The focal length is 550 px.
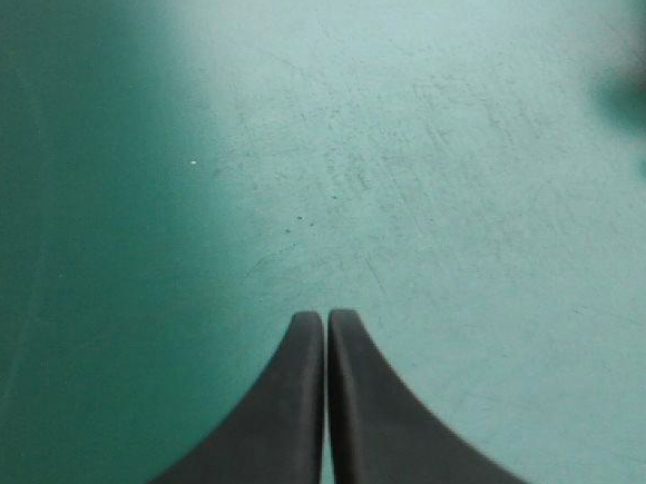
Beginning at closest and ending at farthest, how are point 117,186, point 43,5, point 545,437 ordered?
point 545,437, point 117,186, point 43,5

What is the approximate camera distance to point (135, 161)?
42.9cm

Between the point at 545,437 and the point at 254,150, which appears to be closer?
the point at 545,437

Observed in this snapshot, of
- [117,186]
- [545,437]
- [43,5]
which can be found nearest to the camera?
[545,437]

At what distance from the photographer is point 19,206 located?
408 mm

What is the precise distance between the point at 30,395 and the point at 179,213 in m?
0.145

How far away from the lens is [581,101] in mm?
441

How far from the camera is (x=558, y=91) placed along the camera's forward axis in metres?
0.450

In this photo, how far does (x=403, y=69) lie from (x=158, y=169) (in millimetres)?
228

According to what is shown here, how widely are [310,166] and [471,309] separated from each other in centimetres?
16.1

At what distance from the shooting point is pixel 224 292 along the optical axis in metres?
0.353

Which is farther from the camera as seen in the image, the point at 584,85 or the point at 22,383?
the point at 584,85

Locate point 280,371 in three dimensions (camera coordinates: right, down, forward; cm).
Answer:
(-0.7, 2.1, 9.1)

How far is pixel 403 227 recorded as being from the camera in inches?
14.79

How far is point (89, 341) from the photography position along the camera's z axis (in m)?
0.338

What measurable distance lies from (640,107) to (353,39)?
0.250 metres

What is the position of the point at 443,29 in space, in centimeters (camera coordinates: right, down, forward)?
(11.4, -20.2, 51.3)

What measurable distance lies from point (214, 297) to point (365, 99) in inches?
8.55

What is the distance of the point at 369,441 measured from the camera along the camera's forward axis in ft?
0.237

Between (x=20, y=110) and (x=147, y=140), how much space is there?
12.8 centimetres

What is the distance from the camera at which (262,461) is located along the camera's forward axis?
67mm

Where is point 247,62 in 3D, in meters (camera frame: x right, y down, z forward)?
(-0.069, -0.166, 0.499)

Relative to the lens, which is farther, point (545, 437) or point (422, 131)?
point (422, 131)
